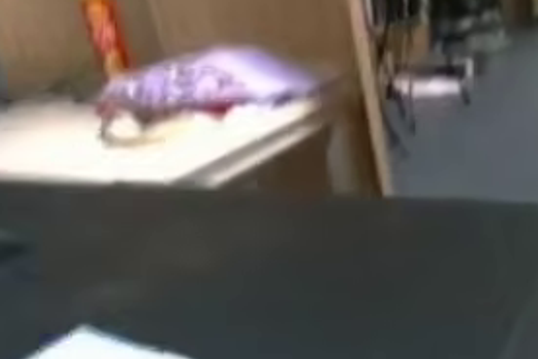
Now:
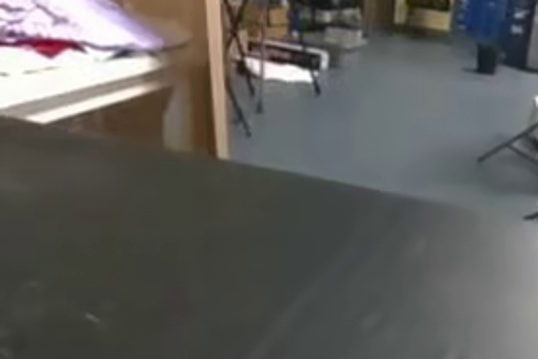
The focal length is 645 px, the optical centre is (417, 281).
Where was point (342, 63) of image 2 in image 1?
[487, 68]
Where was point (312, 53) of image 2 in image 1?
[457, 64]
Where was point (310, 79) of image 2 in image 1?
[458, 89]
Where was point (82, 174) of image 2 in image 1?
[260, 234]
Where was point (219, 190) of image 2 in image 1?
[395, 231]
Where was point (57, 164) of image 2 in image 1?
[236, 227]
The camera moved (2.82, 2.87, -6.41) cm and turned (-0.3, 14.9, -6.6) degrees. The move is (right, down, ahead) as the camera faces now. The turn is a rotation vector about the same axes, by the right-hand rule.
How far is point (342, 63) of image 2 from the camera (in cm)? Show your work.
Match in image 1: (487, 68)
Lens distortion: small
Corrected for the turn = (487, 68) rotated by (0.3, -14.9, 6.6) degrees = (343, 64)
Parallax in x = 343 − 342 = 1 px, too small to triangulate
Estimated depth ≈ 530.4 cm
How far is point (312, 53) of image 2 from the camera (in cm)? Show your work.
Match in image 1: (457, 64)
Lens distortion: small
Corrected for the turn = (457, 64) rotated by (0.3, -14.9, 6.6) degrees = (313, 54)
Parallax in x = 313 − 312 = 1 px, too small to triangulate
Estimated depth ≈ 480.2 cm
